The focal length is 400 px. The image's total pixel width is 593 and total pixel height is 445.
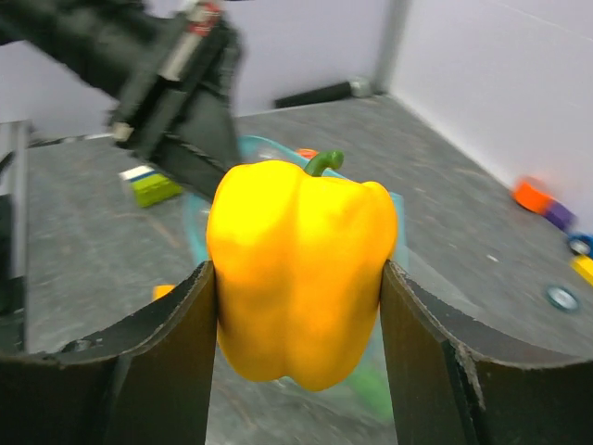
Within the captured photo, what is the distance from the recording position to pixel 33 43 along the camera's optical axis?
0.240 metres

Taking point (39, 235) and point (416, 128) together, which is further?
point (416, 128)

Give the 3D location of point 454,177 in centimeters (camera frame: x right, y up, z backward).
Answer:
(26.9, 7.6, -67.2)

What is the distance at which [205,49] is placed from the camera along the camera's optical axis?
0.235 m

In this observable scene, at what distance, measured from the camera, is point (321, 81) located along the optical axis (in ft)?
2.902

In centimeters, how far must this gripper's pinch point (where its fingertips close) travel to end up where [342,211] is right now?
3.2

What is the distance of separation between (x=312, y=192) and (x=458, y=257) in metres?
0.460

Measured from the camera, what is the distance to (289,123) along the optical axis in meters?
0.756

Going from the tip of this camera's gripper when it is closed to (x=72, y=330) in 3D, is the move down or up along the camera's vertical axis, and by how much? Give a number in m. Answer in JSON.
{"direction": "down", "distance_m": 0.093}

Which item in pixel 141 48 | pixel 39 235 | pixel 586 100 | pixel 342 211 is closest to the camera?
pixel 342 211

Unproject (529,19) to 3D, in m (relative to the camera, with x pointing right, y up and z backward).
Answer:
(0.355, 0.309, -0.597)

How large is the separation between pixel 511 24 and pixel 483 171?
236 millimetres

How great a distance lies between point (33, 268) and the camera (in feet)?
1.520

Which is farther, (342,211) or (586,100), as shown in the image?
(586,100)

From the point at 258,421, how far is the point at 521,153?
23.29 inches

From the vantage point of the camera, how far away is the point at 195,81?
24.0 cm

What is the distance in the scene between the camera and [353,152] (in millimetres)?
703

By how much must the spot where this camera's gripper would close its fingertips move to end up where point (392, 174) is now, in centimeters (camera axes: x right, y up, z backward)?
(15.8, 9.7, -51.3)

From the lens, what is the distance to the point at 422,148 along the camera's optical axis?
2.411 feet

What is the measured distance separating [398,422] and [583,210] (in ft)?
2.080

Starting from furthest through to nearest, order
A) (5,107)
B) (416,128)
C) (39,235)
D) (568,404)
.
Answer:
(416,128) > (5,107) > (39,235) > (568,404)

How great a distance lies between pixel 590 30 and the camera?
525mm

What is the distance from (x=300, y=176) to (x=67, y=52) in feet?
0.619

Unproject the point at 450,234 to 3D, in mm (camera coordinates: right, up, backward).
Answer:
(221, -16, -566)

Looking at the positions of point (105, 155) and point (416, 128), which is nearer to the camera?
point (105, 155)

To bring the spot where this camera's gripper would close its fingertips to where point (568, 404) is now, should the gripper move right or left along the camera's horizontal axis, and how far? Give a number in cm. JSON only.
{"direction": "right", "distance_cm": 2.8}

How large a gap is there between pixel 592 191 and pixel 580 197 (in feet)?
0.069
